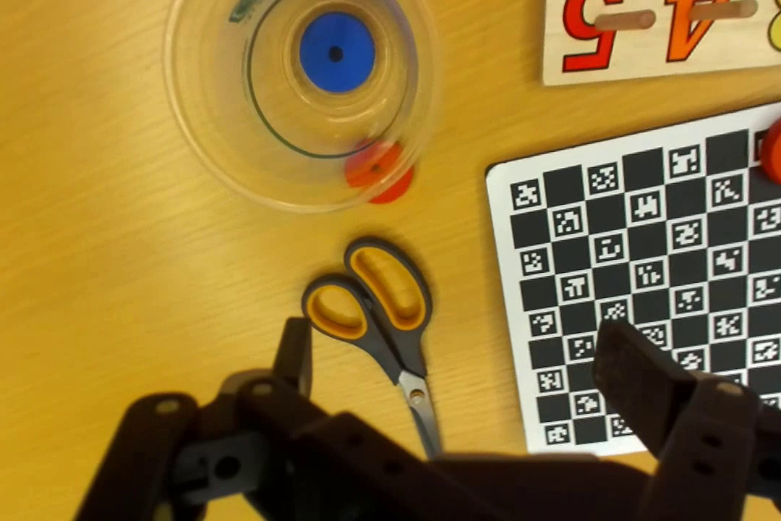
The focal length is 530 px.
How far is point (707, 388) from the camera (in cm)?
11.5
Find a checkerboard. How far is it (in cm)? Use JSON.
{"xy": [653, 236], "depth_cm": 29.1}
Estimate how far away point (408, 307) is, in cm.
33.1
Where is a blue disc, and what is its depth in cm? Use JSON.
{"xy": [338, 45], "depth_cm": 25.7}
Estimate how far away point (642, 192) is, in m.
0.283
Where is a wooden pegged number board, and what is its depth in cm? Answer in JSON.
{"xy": [615, 38], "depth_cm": 25.1}
